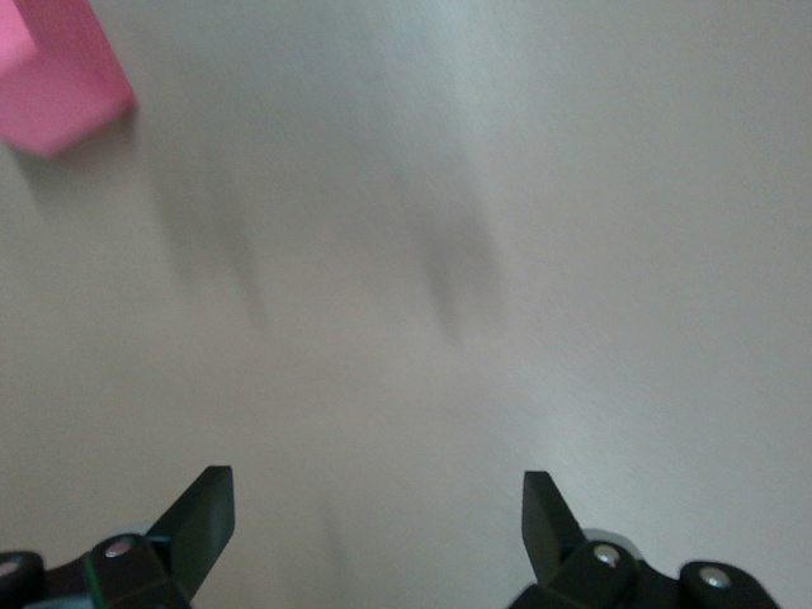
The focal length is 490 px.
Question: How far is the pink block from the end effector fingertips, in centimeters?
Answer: 21.8

